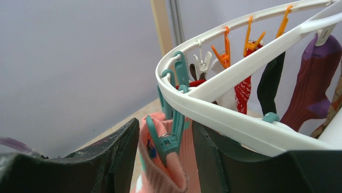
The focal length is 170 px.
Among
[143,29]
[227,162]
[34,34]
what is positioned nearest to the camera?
[227,162]

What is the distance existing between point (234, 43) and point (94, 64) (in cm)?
49.6

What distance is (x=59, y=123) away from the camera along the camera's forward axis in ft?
2.079

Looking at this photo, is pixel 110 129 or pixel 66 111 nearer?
pixel 66 111

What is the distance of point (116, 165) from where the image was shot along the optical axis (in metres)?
0.084

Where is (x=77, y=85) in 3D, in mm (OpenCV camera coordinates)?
(-335, -44, 618)

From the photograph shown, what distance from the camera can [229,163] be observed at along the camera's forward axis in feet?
0.203

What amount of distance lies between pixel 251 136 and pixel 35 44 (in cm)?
62.3

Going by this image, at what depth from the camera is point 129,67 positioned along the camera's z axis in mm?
717

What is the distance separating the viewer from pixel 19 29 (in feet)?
1.533

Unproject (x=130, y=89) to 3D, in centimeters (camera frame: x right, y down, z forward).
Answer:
(-17.7, -3.6, 76.4)

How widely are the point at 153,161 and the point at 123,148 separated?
6.0cm

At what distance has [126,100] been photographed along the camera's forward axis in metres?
0.772

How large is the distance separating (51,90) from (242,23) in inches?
23.68

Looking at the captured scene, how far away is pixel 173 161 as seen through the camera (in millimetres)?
145

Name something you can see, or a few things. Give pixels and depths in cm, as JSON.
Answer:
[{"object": "teal clip", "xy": [178, 120], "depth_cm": 15.3}]

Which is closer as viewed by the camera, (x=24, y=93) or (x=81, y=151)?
(x=81, y=151)

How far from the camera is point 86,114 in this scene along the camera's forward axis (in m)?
0.685
